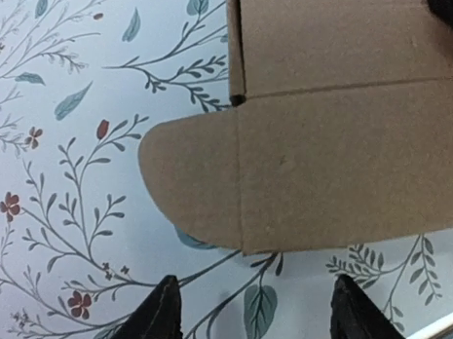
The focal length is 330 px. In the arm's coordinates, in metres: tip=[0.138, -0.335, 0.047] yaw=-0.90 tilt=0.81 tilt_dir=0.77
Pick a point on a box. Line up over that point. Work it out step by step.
Box: pixel (374, 127)
Where the gripper would land: (267, 279)
Offset right in the picture ≈ 0.038 m
Offset up in the picture ≈ 0.051 m
Picture right, in the arm's axes = (cos(yaw), sin(yaw)) = (cos(-0.90), sin(-0.90)) = (0.622, -0.783)
Picture up, in the arm's axes = (-sin(yaw), cos(yaw)) = (0.783, 0.622)
Move = offset right * picture right + offset up * picture up = 0.038 * (0.622, -0.783) + 0.051 * (0.783, 0.622) = (0.064, 0.002) m
New position = tip + move = (0.138, -0.335) + (0.064, 0.002) = (0.202, -0.333) m
Length of the move = sqrt(0.064^2 + 0.002^2) = 0.064 m
Lined up before moving (within 0.02 m)? 0.064 >= 0.02, so no
